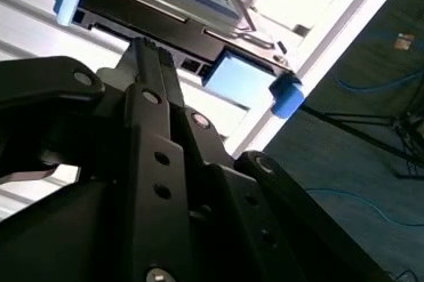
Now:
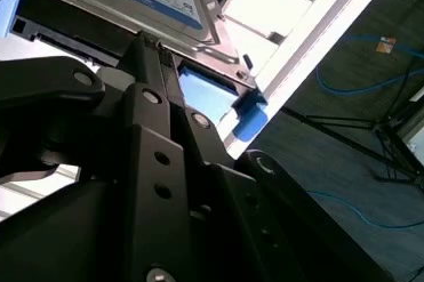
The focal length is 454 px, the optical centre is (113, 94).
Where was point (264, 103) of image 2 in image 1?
[299, 83]
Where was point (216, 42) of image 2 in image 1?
[253, 30]
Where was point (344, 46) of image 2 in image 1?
[361, 43]
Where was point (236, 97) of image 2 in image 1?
[273, 78]
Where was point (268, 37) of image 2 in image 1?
[292, 29]
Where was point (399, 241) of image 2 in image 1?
[421, 239]
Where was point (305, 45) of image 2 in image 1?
[329, 36]
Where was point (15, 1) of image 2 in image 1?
out of view
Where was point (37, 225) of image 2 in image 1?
on the gripper
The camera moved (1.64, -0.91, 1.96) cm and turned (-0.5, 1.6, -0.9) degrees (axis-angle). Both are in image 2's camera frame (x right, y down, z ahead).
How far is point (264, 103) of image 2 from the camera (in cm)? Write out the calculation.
In image 1: (299, 83)
Lens distortion: small
With the camera's turn undone = (299, 83) rotated by (0.5, -1.6, 0.9) degrees = (285, 82)
Parallax in x = 285 - 264 = 21 px
Pixels from centre = 285 - 113 = 172 px
Depth = (focal length * move right - pixels from centre * move ahead) / parallax = (454 * 1.64 - 172 * 1.96) / 21 = (744.56 - 337.12) / 21 = 407.44 / 21 = 19.4 cm
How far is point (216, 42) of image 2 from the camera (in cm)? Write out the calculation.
In image 1: (253, 30)
Lens distortion: small
With the camera's turn undone = (253, 30) rotated by (0.5, -1.6, 0.9) degrees = (240, 29)
Parallax in x = 240 - 216 = 24 px
Pixels from centre = 240 - 113 = 127 px
Depth = (focal length * move right - pixels from centre * move ahead) / parallax = (454 * 1.64 - 127 * 1.96) / 24 = (744.56 - 248.92) / 24 = 495.64 / 24 = 20.7 cm
